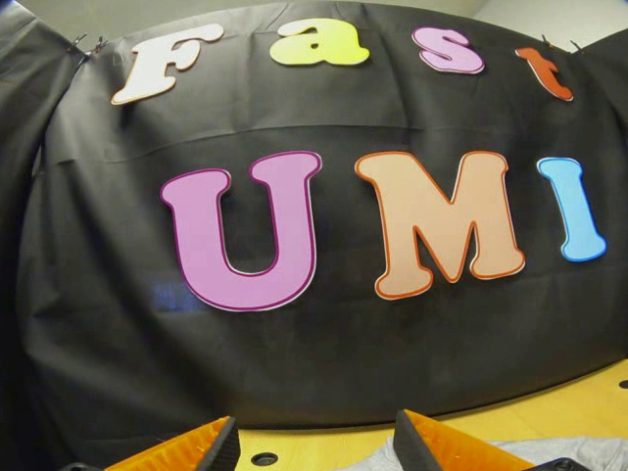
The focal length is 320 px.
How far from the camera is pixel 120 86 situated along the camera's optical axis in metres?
0.651

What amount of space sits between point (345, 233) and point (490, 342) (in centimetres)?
38.3

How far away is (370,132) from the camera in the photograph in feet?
1.997

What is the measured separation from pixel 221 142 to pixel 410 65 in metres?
0.504

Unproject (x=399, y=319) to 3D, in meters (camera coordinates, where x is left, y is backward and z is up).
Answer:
(-0.160, -0.547, -0.175)

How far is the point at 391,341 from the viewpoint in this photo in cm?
54.2

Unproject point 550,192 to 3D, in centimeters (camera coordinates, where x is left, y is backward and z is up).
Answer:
(-53.4, -56.5, 13.6)

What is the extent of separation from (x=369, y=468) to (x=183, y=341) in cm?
43.2

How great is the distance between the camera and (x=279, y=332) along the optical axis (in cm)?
55.0

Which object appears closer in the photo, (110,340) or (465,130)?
(110,340)

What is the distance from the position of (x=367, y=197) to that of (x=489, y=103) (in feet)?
1.445

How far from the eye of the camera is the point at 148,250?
561mm

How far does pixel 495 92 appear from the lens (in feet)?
2.049

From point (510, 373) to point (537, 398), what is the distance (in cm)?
11.0

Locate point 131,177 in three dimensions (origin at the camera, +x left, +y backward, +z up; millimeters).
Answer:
(391, -592, 157)

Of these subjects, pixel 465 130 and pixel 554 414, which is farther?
pixel 465 130

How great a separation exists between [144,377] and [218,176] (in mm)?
495

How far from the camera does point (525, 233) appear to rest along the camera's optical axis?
0.555 metres

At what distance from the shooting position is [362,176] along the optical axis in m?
0.587

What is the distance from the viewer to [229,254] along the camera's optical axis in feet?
1.850
